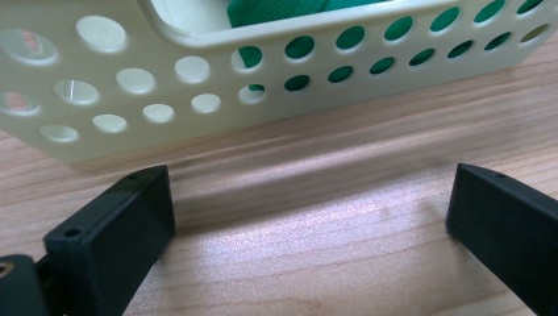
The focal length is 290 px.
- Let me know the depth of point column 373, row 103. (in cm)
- 13 cm
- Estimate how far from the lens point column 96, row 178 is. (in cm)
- 11 cm
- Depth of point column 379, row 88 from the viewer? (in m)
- 0.12 m
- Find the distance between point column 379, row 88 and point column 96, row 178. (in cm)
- 12 cm
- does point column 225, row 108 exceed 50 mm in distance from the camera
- yes
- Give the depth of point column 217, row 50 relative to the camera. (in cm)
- 8 cm
